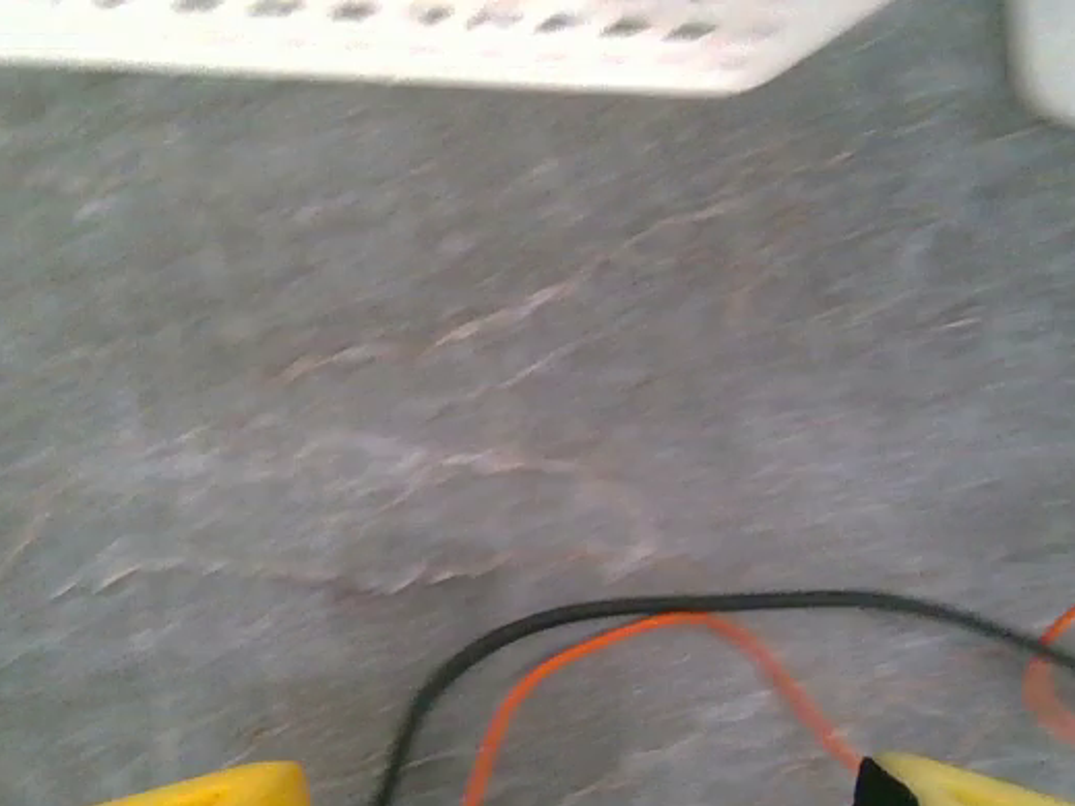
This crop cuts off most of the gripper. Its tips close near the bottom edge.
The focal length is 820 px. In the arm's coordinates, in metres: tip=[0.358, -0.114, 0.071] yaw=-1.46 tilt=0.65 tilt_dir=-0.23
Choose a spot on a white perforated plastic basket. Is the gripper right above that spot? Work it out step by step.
White perforated plastic basket: at (660, 46)
Spot straight below the gripper: (503, 738)
Gap right in the picture ~ 0.021 m
Gap up in the picture ~ 0.116 m
Picture right, in the arm's axes = (cos(yaw), sin(yaw)) = (cos(-1.46), sin(-1.46)) = (0.111, -0.994)
Picture up, in the arm's axes = (-sin(yaw), cos(yaw)) = (0.994, 0.111)
Move = gap right * picture right + gap up * picture up = 0.021 * (0.111, -0.994) + 0.116 * (0.994, 0.111) = (0.118, -0.008) m
Target = tip + move = (0.358, -0.114) + (0.118, -0.008) = (0.476, -0.122) m
Length of the move = sqrt(0.118**2 + (-0.008)**2) = 0.118 m
Lined up (within 0.02 m)? 0.118 >= 0.02, so no
